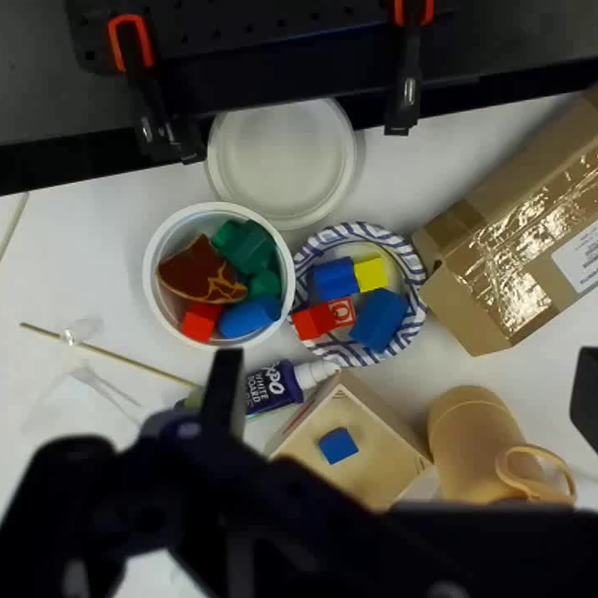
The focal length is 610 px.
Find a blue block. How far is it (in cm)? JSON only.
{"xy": [381, 314], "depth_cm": 61.7}
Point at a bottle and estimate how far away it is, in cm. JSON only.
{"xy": [277, 384], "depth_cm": 64.1}
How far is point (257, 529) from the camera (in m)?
0.089
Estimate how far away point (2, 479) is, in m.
0.740
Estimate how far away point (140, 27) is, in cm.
43.9
